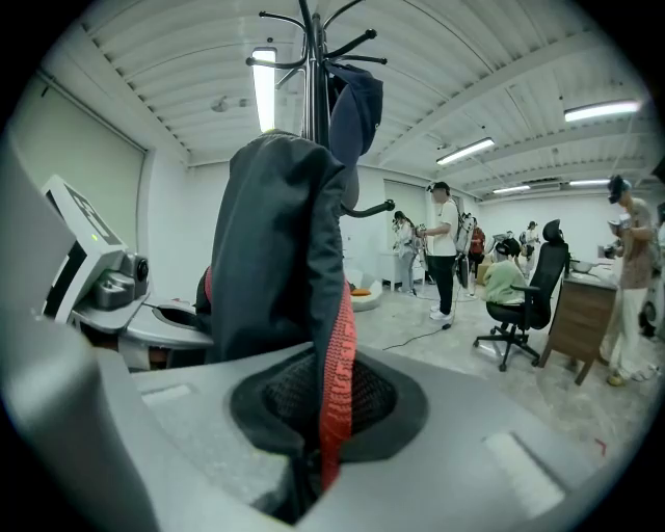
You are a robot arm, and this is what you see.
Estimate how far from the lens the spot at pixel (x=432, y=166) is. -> Roughly 3.14 m from the viewpoint.
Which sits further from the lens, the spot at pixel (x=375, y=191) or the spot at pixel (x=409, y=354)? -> Farther: the spot at pixel (x=375, y=191)
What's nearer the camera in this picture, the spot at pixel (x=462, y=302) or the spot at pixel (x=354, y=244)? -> Pretty sure it's the spot at pixel (x=462, y=302).
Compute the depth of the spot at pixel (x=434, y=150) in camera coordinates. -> That's 2.44 m.
